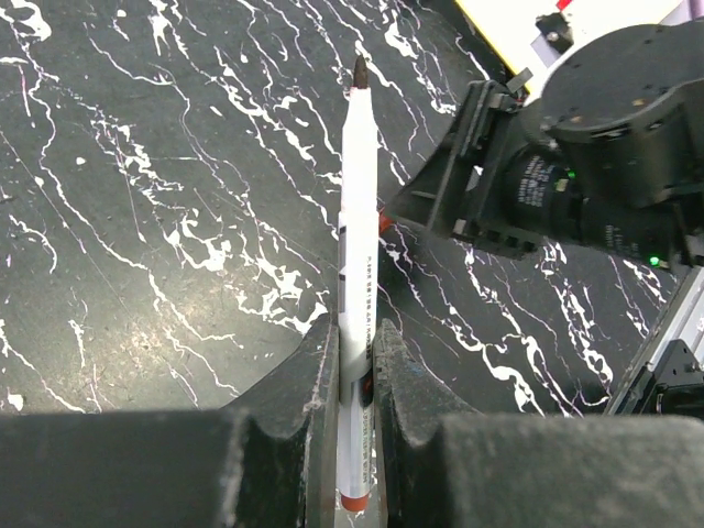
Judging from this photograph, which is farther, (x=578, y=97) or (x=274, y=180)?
(x=274, y=180)

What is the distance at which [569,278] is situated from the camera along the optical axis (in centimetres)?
48.5

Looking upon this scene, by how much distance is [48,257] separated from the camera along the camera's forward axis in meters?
0.28

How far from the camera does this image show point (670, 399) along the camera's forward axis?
46.2 cm

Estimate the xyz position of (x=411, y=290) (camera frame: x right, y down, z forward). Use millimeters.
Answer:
(49, 22, 388)

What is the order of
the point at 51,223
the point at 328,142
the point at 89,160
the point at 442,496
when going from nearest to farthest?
the point at 442,496, the point at 51,223, the point at 89,160, the point at 328,142

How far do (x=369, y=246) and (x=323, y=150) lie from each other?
11.39 inches

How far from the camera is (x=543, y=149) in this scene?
272 mm

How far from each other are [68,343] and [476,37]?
510 millimetres

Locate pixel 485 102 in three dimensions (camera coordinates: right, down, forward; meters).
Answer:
(0.082, -0.098, 0.288)

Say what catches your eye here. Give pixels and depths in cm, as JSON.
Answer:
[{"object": "white pen", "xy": [359, 220], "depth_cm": 11.6}]

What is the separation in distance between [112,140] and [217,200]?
7.6 centimetres

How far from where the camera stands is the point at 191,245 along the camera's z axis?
0.32 m

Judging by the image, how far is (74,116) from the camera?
30.9 centimetres

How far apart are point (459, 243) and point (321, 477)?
0.38m

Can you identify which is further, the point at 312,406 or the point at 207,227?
the point at 207,227

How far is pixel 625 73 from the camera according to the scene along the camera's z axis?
0.18 metres

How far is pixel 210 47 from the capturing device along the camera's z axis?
374 mm
